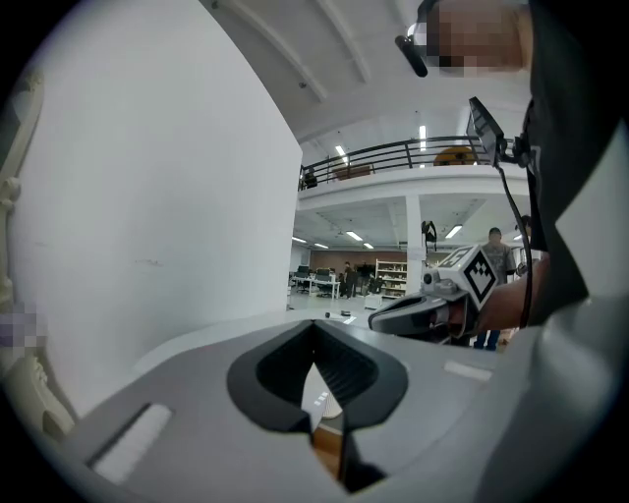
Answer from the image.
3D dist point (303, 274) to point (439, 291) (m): 6.23
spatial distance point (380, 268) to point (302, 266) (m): 3.31
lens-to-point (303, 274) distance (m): 6.31
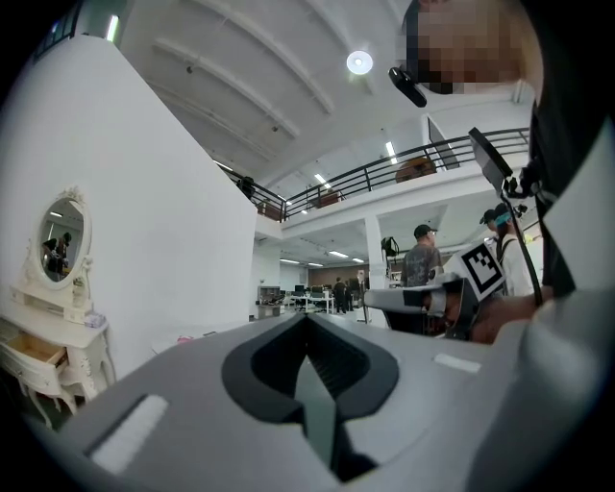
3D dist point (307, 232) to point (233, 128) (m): 4.66
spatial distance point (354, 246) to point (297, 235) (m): 2.65
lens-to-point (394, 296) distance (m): 0.17
